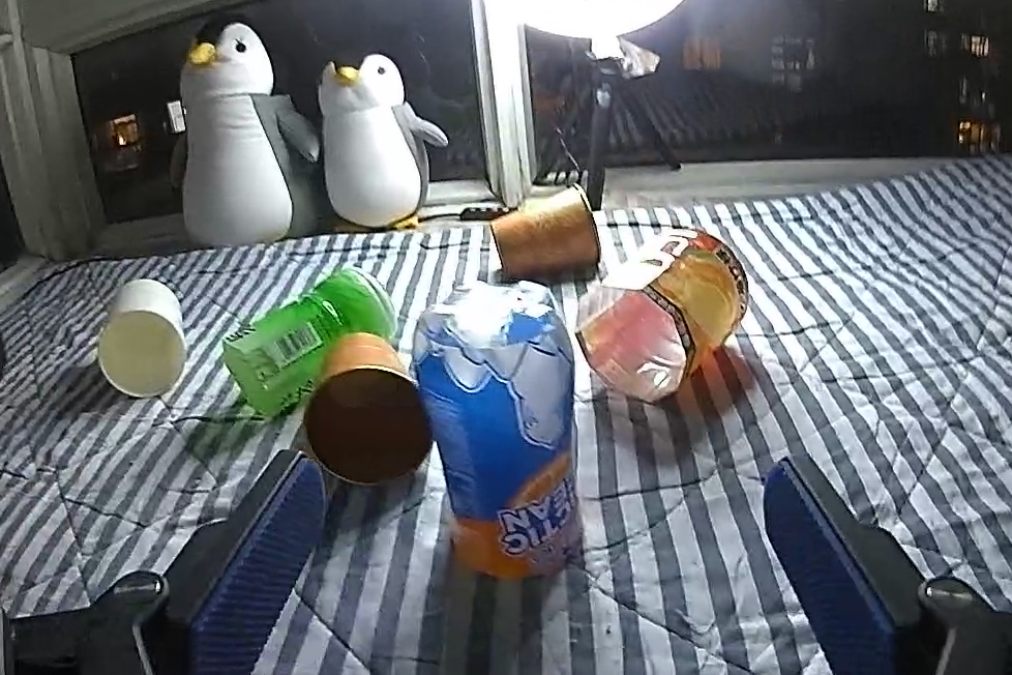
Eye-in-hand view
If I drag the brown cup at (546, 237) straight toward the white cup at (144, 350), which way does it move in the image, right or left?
Left

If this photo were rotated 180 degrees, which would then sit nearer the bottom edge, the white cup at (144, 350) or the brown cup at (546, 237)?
The brown cup

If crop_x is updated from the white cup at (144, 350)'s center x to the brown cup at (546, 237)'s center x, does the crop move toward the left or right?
Right

